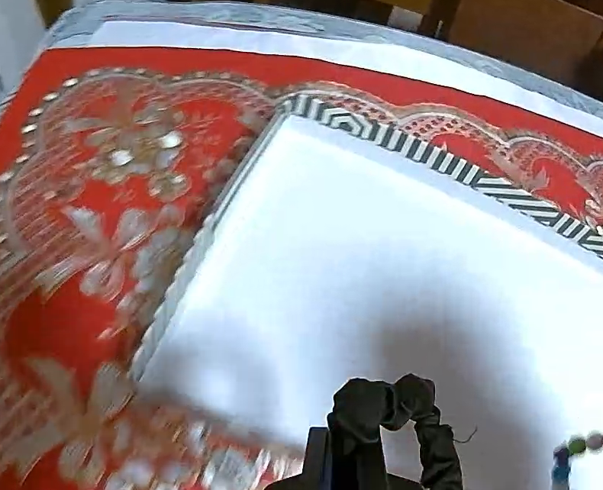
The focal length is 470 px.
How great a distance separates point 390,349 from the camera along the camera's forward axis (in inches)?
10.43

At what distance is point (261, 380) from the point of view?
241 millimetres

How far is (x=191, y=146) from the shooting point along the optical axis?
330mm

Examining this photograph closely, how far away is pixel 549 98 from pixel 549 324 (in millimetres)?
333

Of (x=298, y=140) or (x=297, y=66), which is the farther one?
(x=297, y=66)

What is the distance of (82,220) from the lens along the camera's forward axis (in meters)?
0.281

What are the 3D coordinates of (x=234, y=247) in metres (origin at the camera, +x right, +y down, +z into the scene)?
(-0.041, 0.001, 0.285)

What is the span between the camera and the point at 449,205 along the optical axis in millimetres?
338

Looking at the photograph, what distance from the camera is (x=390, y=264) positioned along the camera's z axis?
299 millimetres

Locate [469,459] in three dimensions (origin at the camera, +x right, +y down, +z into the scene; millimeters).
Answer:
(95, 120, 233)

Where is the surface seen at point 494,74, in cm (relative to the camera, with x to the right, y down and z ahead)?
(21.5, -20.5, 48.6)

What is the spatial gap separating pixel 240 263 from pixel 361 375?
9.7cm

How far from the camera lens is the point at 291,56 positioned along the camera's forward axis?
419 millimetres

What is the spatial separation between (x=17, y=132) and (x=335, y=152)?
250 mm

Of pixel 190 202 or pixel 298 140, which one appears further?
pixel 298 140

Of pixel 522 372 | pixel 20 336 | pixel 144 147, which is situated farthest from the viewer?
pixel 144 147

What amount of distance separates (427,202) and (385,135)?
0.058m

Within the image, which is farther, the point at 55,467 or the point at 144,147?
the point at 144,147

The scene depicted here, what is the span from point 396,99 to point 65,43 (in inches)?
12.70

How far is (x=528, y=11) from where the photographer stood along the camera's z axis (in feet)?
2.446

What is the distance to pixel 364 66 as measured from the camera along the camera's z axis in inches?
16.94

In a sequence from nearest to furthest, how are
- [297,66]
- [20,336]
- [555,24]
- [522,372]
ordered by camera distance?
[20,336] < [522,372] < [297,66] < [555,24]

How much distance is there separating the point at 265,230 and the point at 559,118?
388 millimetres
